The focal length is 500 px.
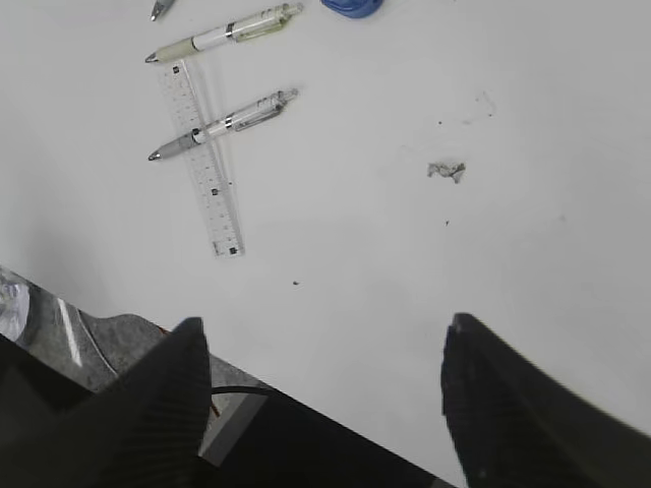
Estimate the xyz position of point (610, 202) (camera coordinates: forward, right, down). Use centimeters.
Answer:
(28.7, 16.2, -1.2)

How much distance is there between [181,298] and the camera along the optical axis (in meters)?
0.433

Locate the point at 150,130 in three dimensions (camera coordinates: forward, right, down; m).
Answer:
(0.432, -0.153, -0.081)

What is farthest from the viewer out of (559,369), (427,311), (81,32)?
(81,32)

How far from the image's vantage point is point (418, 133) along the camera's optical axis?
33.2 cm

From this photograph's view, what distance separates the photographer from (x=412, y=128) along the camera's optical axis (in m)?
0.333

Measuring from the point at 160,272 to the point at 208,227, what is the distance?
6.9 centimetres

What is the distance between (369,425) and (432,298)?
10.8cm

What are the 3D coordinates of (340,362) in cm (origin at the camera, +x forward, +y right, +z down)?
(37.0, 1.0, 10.2)

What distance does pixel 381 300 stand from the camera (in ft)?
1.155

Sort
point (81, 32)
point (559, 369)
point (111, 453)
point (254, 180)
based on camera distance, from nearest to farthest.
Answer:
point (111, 453)
point (559, 369)
point (254, 180)
point (81, 32)

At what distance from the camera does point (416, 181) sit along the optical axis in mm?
335

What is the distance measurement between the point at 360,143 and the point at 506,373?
0.275 metres

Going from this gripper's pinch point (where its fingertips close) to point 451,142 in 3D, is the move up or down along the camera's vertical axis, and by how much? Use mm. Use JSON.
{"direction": "up", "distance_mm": 78}

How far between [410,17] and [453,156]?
9.5cm

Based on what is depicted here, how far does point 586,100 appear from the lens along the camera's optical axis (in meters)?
0.289

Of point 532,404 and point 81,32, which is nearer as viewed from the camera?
point 532,404

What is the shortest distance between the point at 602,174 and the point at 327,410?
248 mm

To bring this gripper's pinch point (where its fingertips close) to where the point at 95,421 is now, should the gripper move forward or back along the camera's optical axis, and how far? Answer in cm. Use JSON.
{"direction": "back", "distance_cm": 4.5}

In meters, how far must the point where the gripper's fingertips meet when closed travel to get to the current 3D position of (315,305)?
0.257

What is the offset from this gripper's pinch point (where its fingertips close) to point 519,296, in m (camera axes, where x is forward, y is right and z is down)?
(0.191, 0.121, 0.019)

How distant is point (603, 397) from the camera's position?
0.971ft

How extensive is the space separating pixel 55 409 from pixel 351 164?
0.398m

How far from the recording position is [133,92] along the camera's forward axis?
17.21 inches

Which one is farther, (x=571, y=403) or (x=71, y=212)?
(x=71, y=212)

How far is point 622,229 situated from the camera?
286mm

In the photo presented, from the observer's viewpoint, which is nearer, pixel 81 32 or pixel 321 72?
pixel 321 72
